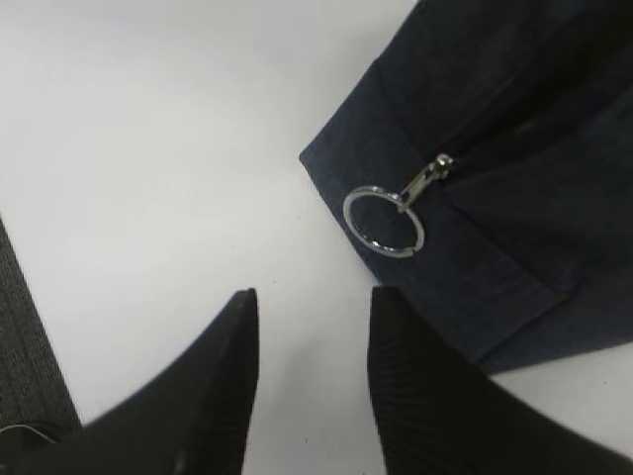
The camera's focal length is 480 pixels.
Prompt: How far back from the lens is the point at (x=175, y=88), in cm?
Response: 30.0 centimetres

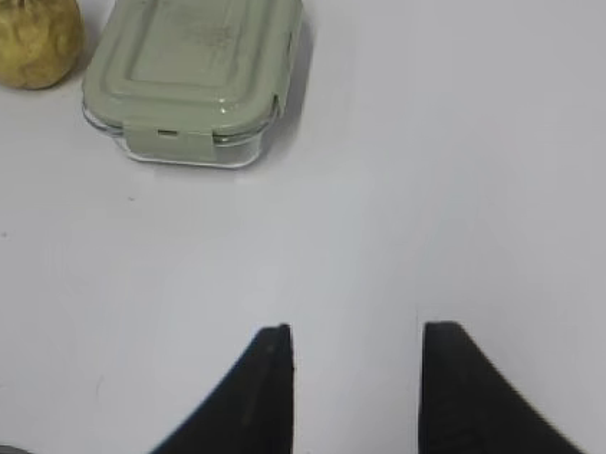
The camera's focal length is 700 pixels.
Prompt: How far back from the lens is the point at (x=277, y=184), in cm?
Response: 41.6 centimetres

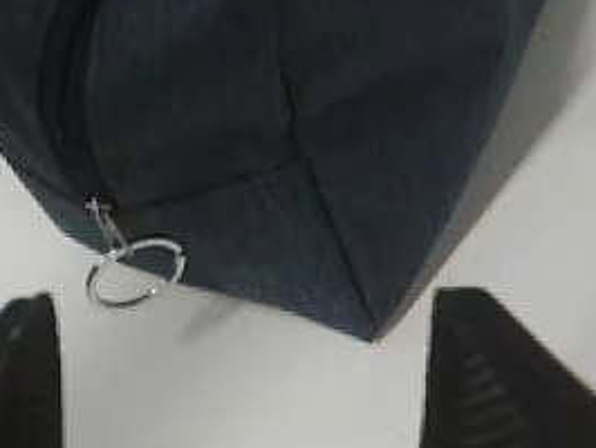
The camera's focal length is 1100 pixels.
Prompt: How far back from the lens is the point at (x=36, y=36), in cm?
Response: 24.7 centimetres

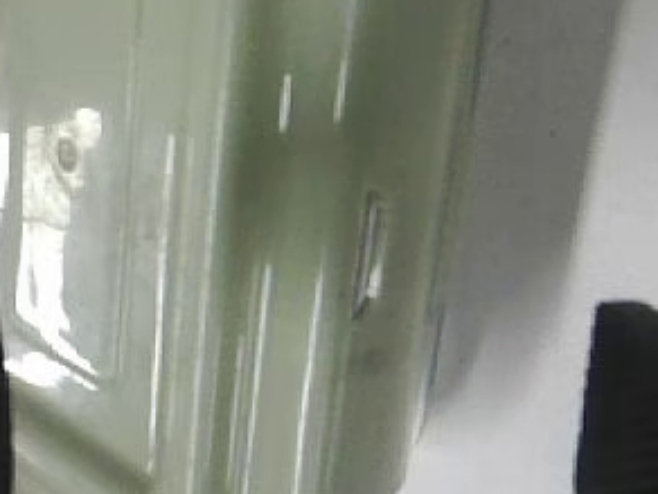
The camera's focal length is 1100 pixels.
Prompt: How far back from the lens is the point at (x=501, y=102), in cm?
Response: 18.6 centimetres

